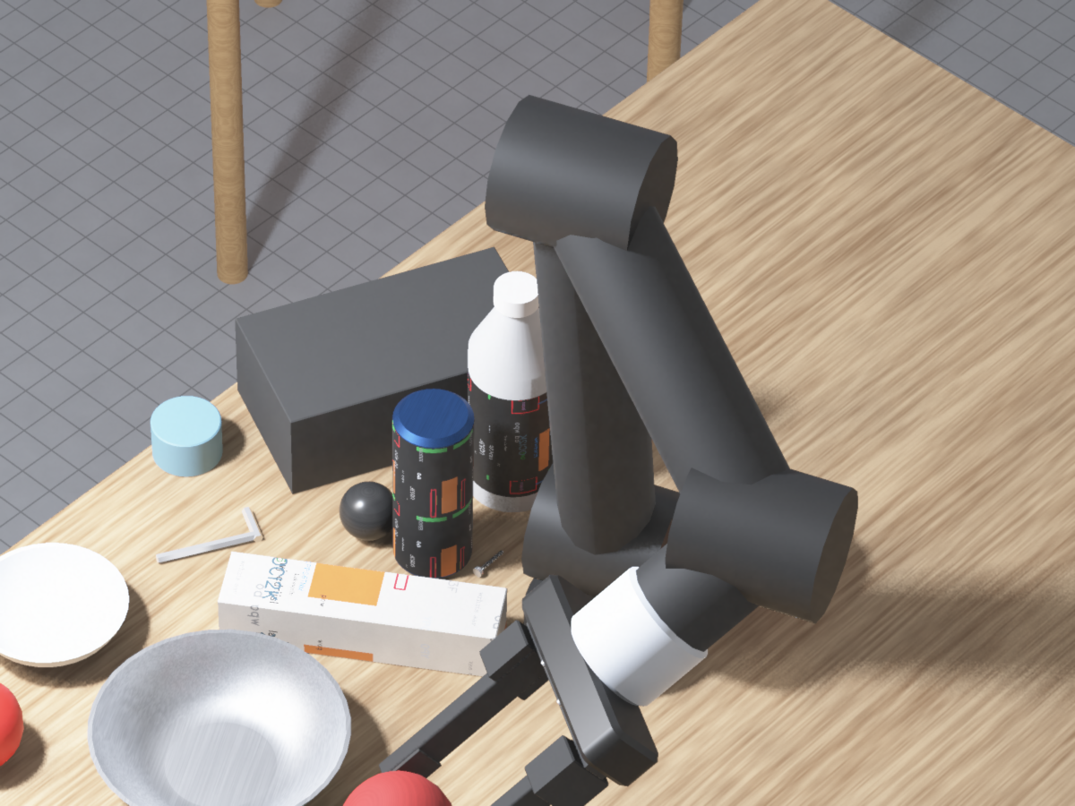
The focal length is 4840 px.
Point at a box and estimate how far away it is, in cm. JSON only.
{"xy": [358, 364], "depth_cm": 325.5}
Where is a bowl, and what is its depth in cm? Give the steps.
Position in the image: (219, 723)
Opposite edges: (89, 717), (349, 717)
Size in pixels = 349 − 89 = 260 px
Actual size ≈ 16.6 cm
Distance = focal length × actual size / size in pixels = 4840 × 16.6 / 260 = 309.0 cm
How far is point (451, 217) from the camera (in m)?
4.435
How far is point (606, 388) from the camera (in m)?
2.916
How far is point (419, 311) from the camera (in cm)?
329.2
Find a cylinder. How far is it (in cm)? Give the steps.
Position in the image: (186, 436)
Opposite edges: (185, 396), (188, 475)
Size in pixels = √((188 − 185)² + (475 − 396)²) = 79 px
Actual size ≈ 5.5 cm
Distance = focal length × actual size / size in pixels = 4840 × 5.5 / 79 = 337.0 cm
